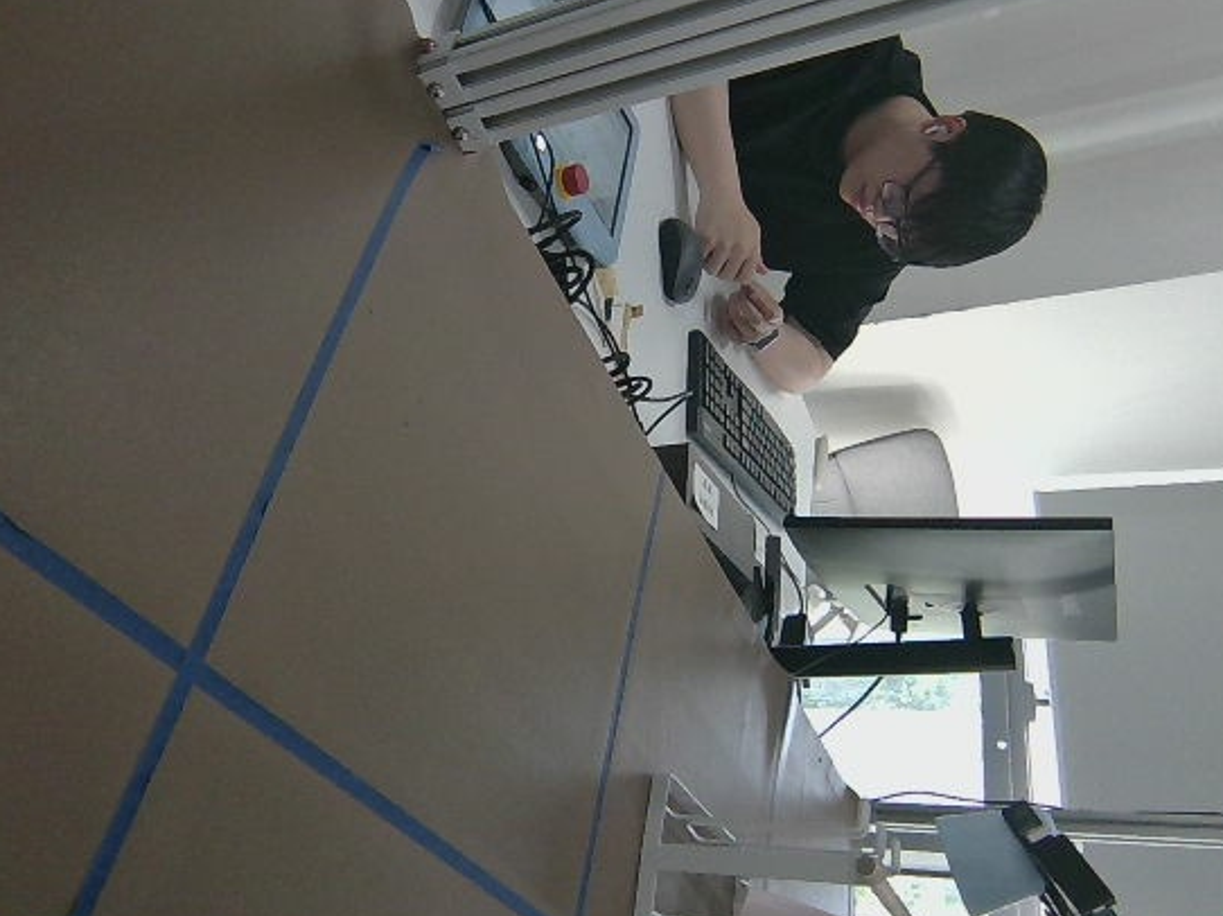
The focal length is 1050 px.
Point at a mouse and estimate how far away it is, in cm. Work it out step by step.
Location: (682, 247)
Opposite edges: (682, 222), (682, 301)
Size in the image = 301 - 222 = 79 px
True size ≈ 9.5 cm
Depth = focal length × true size / size in the image = 1050 × 9.5 / 79 = 126.3 cm
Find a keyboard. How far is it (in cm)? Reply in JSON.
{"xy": [727, 418], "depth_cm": 139.0}
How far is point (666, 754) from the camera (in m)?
0.864
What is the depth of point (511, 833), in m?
0.637
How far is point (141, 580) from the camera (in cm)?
41.2
